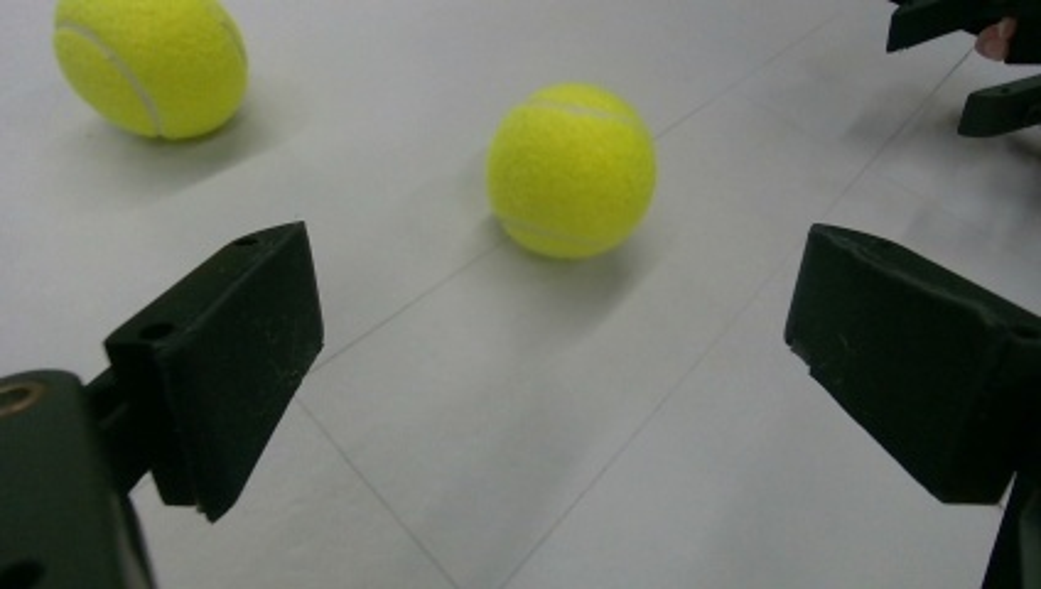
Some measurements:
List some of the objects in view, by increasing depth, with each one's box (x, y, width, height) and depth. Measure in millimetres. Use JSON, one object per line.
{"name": "yellow tennis ball", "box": [486, 83, 170, 177], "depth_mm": 185}
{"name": "yellow tennis ball", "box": [54, 0, 194, 140], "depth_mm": 200}

